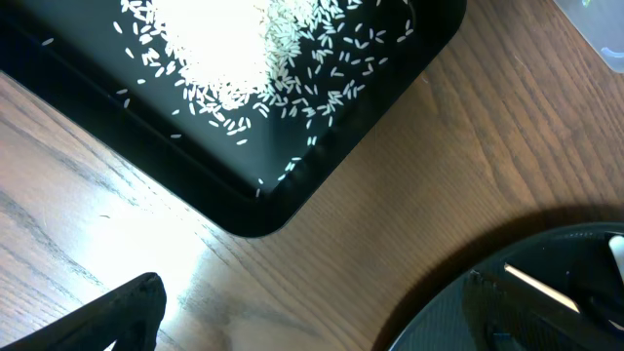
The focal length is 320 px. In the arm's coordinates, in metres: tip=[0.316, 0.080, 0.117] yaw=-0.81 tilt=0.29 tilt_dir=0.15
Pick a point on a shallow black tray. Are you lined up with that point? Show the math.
Shallow black tray: pixel (68, 71)
Where the gripper would land: (284, 192)
Offset right in the image ~ -0.120 m
Offset up in the image ~ 0.071 m
Image right, in the arm's axes = (cos(yaw), sin(yaw)) = (cos(-0.81), sin(-0.81)) = (0.689, -0.724)
Image up, in the arm's axes = (-sin(yaw), cos(yaw)) = (0.724, 0.689)
Move = offset right * image right + offset up * image up = -0.120 * (0.689, -0.724) + 0.071 * (0.724, 0.689) = (-0.031, 0.136) m
New position = tip + move = (0.316, 0.080) + (-0.031, 0.136) = (0.285, 0.216) m
Length of the move = sqrt((-0.031)**2 + 0.136**2) = 0.139 m
Lined up (within 0.02 m)? 0.139 >= 0.02, so no
